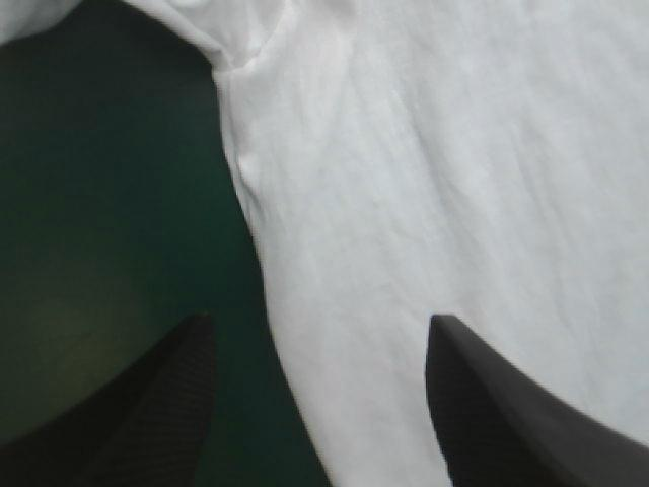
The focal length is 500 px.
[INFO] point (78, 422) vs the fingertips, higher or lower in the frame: lower
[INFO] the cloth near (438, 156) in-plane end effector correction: 42 millimeters right, 28 millimeters up
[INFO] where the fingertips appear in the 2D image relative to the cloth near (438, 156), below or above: below
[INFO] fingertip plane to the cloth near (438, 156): 79 millimeters
